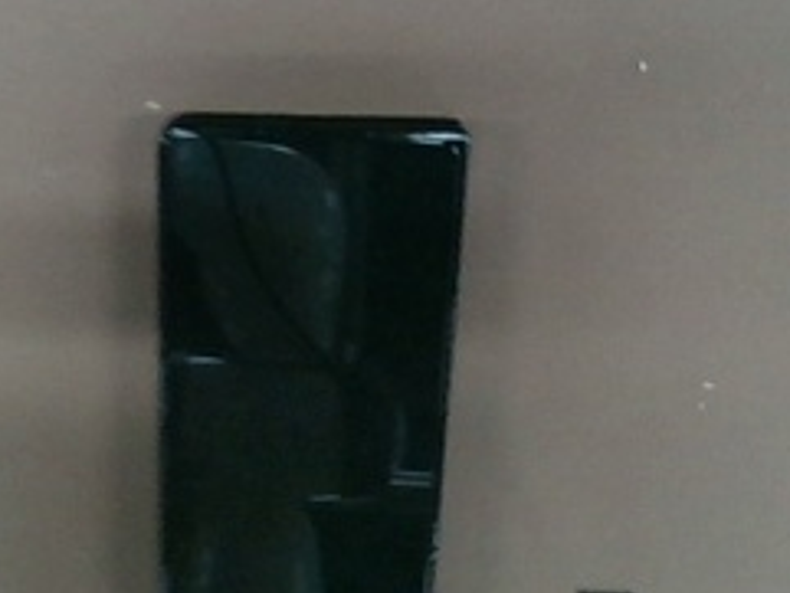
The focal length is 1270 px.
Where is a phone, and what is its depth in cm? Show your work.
Location: (313, 394)
Edge pixels: (162, 399), (447, 405)
Apparent span = sqrt((447 - 162)^2 + (405 - 399)^2) = 285 px
Actual span: about 6.9 cm
Depth = focal length * actual span / apparent span = 1270 * 6.9 / 285 = 30.7 cm
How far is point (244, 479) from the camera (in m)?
0.32
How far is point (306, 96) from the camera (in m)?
0.29
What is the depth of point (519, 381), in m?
0.32
